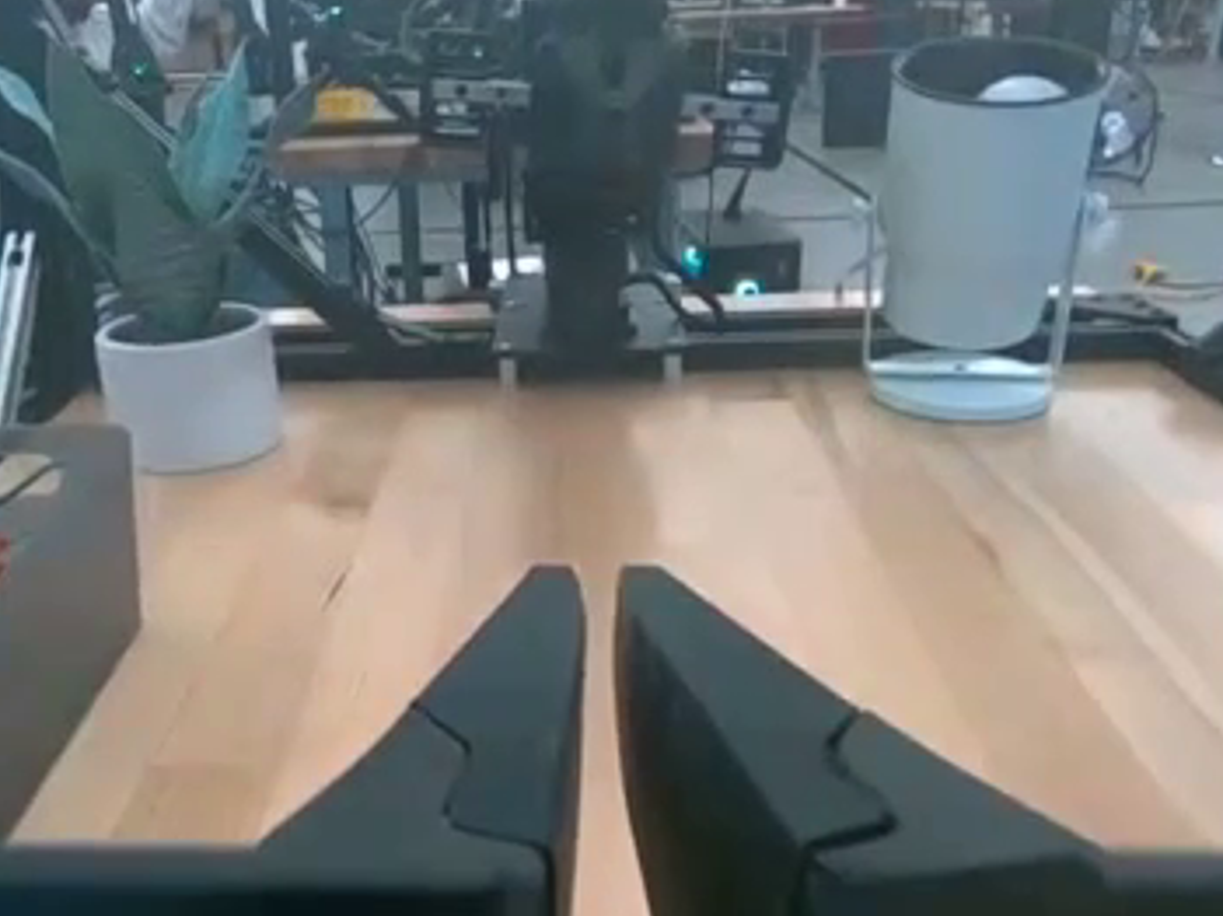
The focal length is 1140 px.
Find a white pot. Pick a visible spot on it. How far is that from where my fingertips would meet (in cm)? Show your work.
Where the fingertips would meet: pixel (592, 654), depth ~ 10.9 cm
White pot: pixel (193, 403), depth ~ 61.1 cm
Forward = object depth - fingertip depth = 61.1 - 10.9 = 50.2 cm
Right of the fingertips ~ -16.5 cm
Down from the fingertips ~ -4.9 cm
Total distance = sqrt(forward**2 + right**2 + down**2) = sqrt(50.2**2 + (-16.5)**2 + (-4.9)**2) = 53.1 cm
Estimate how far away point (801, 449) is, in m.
0.623
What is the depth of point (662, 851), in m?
0.094
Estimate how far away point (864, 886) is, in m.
0.058
